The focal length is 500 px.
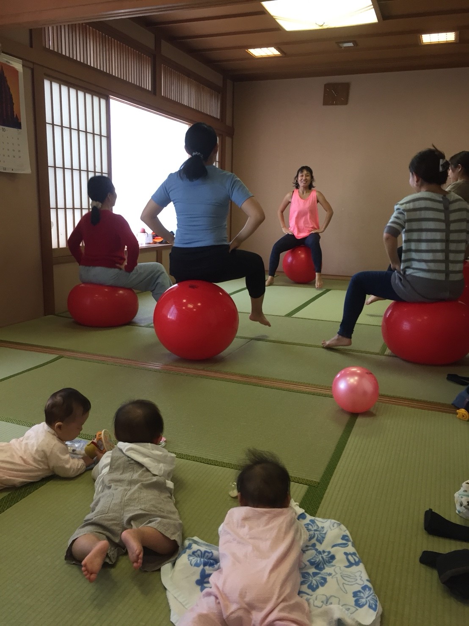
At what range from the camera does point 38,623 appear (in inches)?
41.2

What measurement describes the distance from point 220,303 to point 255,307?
22.3 inches

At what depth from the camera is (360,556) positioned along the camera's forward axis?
4.20 feet

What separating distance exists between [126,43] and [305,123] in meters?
2.76

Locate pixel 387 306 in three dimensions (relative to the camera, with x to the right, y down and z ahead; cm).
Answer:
(149, -7, 489)

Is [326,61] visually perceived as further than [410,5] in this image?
Yes

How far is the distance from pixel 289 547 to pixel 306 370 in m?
1.71

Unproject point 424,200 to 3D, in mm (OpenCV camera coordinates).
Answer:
(995, -590, 2615)

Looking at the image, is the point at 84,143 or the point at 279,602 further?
the point at 84,143

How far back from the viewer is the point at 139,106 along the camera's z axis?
16.0 ft

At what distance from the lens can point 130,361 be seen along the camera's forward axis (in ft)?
9.29

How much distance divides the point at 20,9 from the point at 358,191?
4.56m

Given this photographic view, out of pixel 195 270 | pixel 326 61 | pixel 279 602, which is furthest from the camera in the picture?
pixel 326 61

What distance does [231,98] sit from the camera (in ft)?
22.2

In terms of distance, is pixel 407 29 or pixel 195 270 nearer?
pixel 195 270

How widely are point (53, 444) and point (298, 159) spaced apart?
579 cm

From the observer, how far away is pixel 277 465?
1172 millimetres

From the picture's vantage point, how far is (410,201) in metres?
2.65

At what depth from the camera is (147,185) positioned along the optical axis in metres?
5.63

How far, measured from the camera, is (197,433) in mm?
1939

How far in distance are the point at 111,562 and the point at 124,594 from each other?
0.33 ft

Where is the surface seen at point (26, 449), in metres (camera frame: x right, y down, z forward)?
(-0.66, 0.43, 1.58)

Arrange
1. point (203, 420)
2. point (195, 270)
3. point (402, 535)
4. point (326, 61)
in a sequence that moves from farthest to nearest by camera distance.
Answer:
point (326, 61)
point (195, 270)
point (203, 420)
point (402, 535)
